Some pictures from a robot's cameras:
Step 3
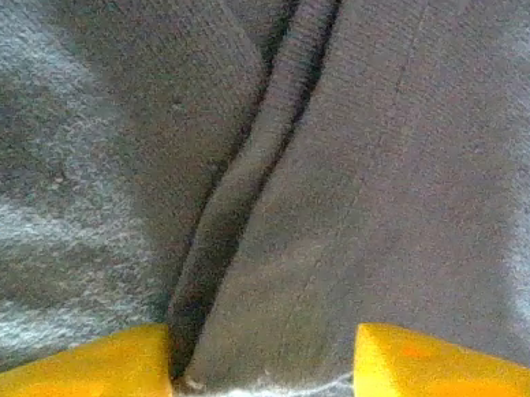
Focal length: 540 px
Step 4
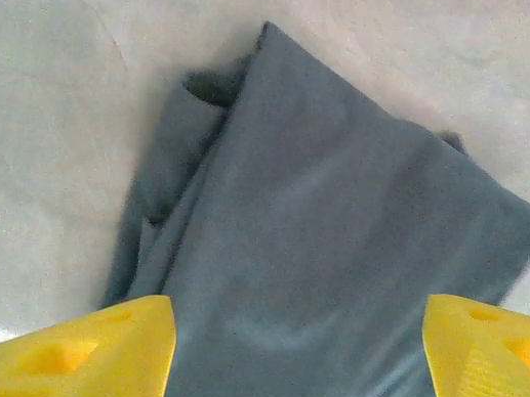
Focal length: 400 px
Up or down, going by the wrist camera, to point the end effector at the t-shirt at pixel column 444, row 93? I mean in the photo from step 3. up
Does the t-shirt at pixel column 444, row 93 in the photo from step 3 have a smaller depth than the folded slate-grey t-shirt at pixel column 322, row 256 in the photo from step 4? Yep
